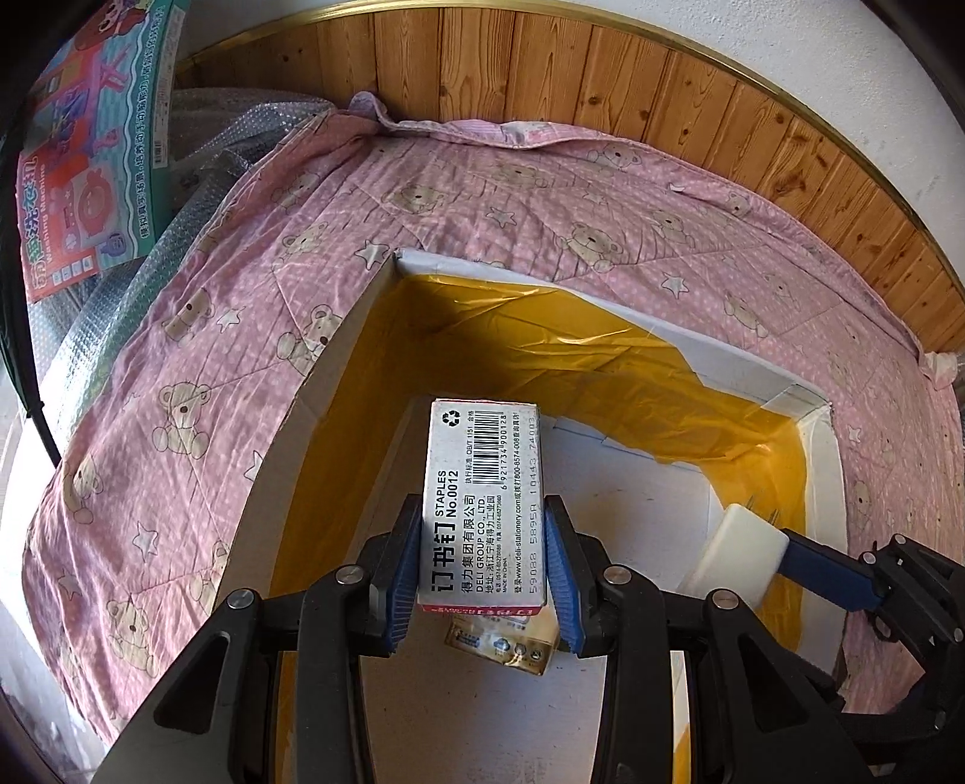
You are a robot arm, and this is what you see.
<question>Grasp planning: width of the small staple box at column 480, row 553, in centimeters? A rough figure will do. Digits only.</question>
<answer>4</answer>
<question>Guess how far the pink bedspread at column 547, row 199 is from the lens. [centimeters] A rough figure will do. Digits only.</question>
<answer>34</answer>
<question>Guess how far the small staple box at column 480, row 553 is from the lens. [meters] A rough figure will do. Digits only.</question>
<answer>0.10</answer>
